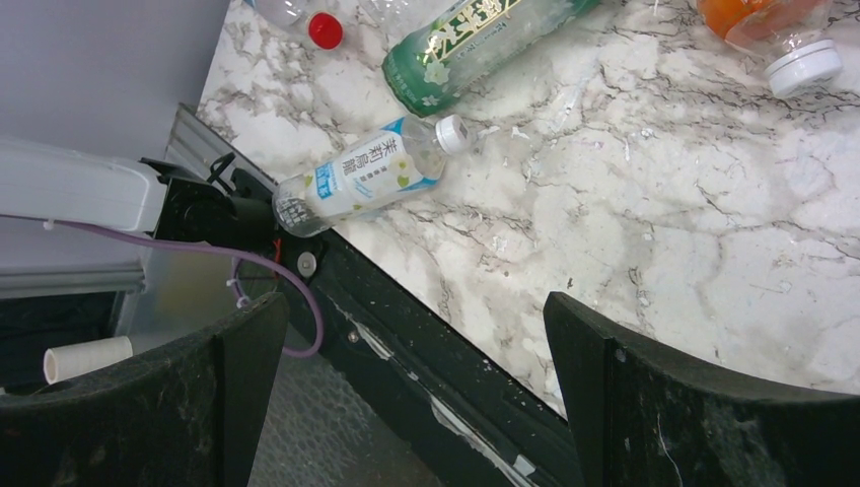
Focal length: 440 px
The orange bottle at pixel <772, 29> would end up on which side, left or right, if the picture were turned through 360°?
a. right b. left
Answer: a.
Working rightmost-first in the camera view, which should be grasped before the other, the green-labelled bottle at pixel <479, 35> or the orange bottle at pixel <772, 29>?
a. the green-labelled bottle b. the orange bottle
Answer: b.
